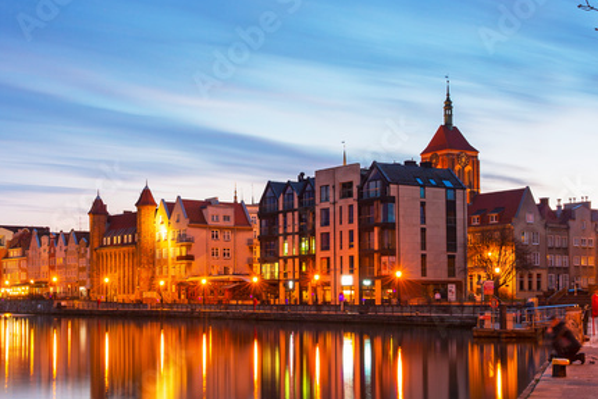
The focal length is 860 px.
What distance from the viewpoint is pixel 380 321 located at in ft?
244

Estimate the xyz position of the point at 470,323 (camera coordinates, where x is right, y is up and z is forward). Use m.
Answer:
(12.92, -9.56, 68.38)

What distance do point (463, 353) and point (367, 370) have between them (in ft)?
32.7

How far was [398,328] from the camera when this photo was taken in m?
71.7

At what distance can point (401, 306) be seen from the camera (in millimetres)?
79568

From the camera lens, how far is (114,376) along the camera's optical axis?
3747cm

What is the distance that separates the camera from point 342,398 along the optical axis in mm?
29562

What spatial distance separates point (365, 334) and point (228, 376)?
29647 mm

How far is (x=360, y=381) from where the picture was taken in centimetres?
3457

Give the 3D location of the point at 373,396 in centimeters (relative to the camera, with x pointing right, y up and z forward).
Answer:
(248, -676, 2988)

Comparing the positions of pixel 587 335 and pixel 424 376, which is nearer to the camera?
pixel 424 376

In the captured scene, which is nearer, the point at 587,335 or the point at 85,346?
the point at 587,335

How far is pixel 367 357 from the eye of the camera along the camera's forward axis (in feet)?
148

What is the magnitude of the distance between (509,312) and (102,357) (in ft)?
98.7

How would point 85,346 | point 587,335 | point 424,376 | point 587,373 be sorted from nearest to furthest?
point 587,373 < point 424,376 < point 587,335 < point 85,346

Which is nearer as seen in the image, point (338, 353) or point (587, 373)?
point (587, 373)

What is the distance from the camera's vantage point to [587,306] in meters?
76.7

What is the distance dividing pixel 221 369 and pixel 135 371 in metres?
4.02

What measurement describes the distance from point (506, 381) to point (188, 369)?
1432cm

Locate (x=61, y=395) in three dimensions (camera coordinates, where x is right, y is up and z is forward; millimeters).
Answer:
(-8712, -7228, 30723)

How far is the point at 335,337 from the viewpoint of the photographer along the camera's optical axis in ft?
205

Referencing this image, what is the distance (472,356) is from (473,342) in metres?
10.3

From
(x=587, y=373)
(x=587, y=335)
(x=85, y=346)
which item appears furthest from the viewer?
(x=85, y=346)
